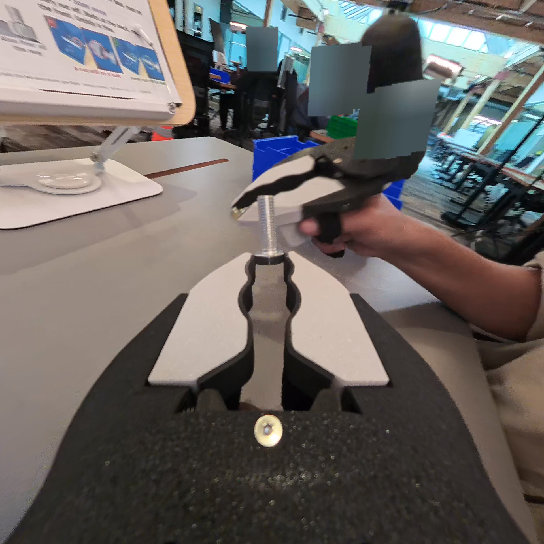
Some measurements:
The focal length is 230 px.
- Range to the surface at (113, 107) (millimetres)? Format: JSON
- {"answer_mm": 249}
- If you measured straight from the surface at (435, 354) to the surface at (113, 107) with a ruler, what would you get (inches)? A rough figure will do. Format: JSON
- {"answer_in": 18}
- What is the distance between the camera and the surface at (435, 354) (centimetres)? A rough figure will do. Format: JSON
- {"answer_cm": 27}
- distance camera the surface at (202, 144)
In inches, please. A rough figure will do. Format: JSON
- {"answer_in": 27}
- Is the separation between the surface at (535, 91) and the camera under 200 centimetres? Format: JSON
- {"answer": false}
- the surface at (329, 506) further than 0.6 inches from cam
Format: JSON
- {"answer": true}
